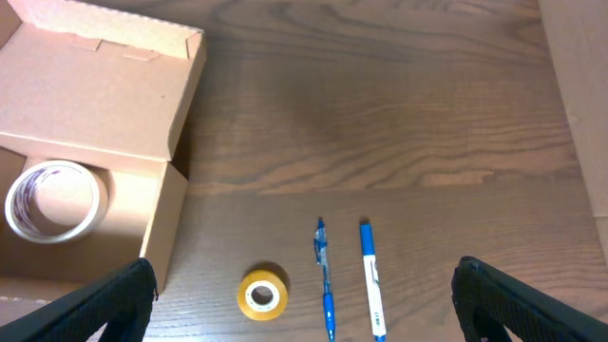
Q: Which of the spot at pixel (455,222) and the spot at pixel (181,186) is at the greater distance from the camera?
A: Ranking the spot at pixel (455,222) and the spot at pixel (181,186) by depth, the farther comes out as the spot at pixel (455,222).
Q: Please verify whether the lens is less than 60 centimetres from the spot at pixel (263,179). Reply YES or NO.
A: YES
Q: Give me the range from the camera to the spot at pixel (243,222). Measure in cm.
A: The camera depth at the spot at pixel (243,222) is 38.2 centimetres.
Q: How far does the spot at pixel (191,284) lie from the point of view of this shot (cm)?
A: Relative to the camera, the spot at pixel (191,284) sits at a depth of 35.8 centimetres.
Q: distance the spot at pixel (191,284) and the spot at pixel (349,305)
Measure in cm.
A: Between the spot at pixel (191,284) and the spot at pixel (349,305), the distance is 19.1 centimetres.
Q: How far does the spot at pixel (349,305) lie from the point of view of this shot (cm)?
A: The photo places the spot at pixel (349,305) at a depth of 38.0 centimetres.
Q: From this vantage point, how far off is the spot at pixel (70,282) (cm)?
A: The distance from the camera to the spot at pixel (70,282) is 33.4 centimetres.
